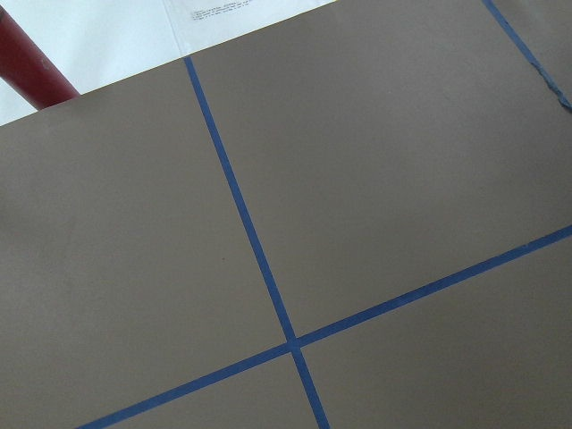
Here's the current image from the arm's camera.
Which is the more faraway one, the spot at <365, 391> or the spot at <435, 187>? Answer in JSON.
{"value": "spot at <435, 187>"}
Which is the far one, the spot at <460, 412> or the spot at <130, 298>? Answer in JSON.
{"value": "spot at <130, 298>"}
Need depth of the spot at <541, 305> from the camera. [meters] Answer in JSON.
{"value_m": 0.420}
